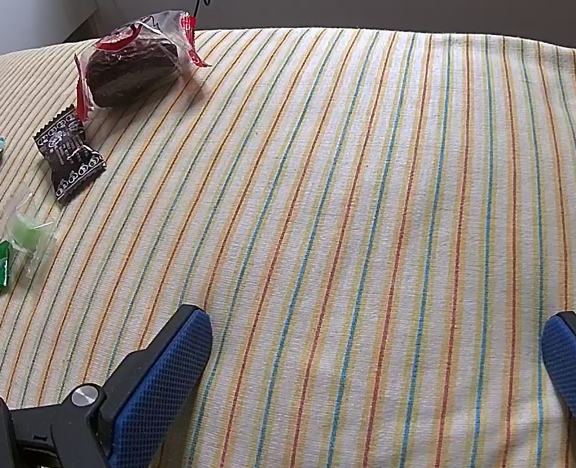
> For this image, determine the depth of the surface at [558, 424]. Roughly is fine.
That's 8cm.
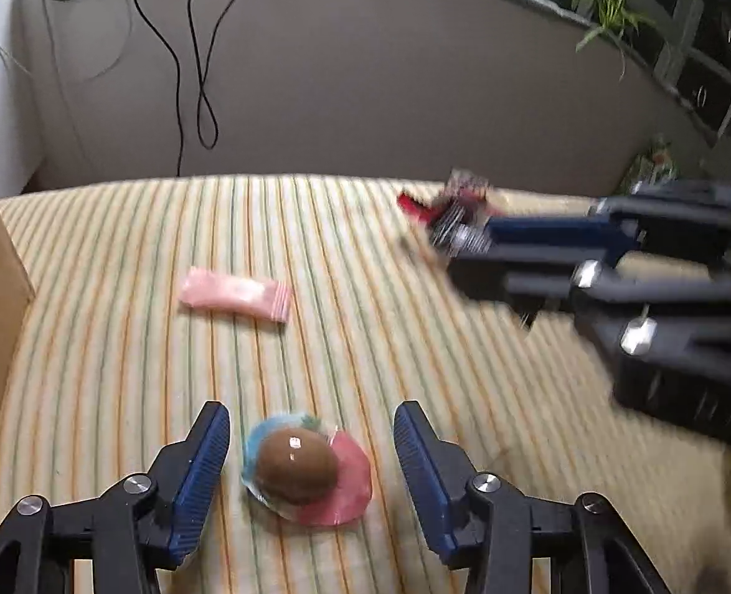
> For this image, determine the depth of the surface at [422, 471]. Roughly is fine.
That's 9cm.
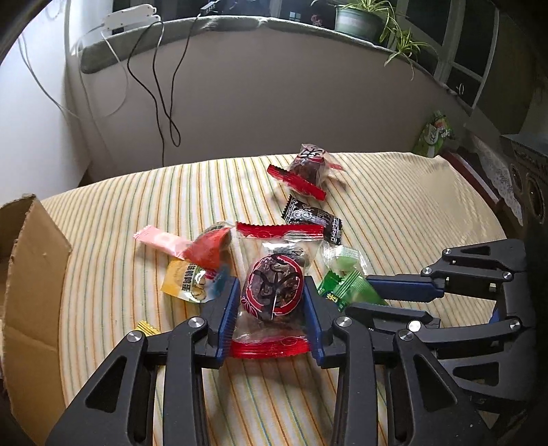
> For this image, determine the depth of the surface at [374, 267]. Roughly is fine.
That's 15cm.
